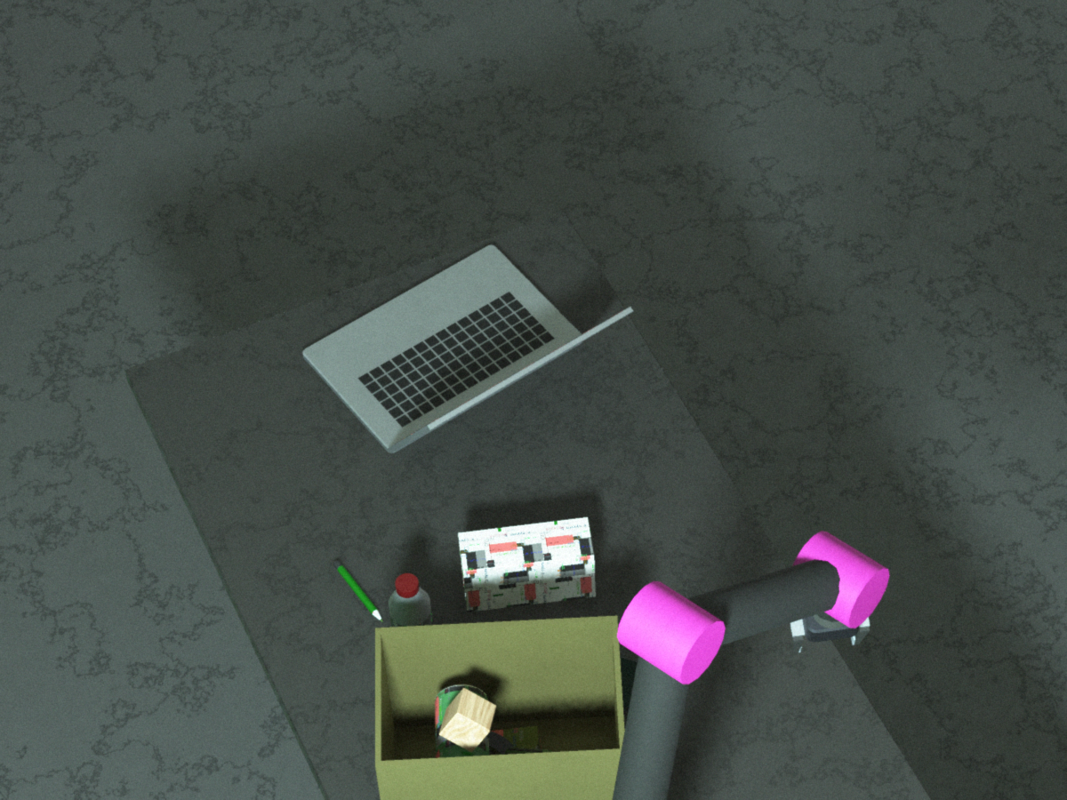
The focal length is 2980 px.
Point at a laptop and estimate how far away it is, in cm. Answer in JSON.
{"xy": [444, 348], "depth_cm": 423.7}
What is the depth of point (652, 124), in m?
5.55
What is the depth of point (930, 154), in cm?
547.6
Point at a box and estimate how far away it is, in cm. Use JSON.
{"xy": [527, 564], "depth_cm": 389.7}
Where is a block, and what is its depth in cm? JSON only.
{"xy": [468, 720], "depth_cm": 360.3}
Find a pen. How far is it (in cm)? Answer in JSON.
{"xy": [357, 589], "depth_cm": 398.3}
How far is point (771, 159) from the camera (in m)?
5.48
